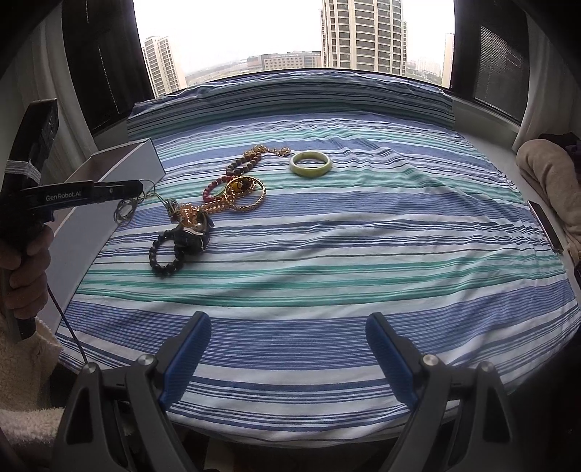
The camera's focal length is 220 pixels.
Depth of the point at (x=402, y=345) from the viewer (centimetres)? approx. 8.1 cm
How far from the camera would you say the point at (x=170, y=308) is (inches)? approx. 9.1 in
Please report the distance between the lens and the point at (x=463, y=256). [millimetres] approx. 235 mm
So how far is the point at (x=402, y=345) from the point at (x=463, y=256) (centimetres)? approx. 24.7 cm
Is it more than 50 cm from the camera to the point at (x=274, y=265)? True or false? false
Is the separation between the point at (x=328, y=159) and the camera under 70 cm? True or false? true
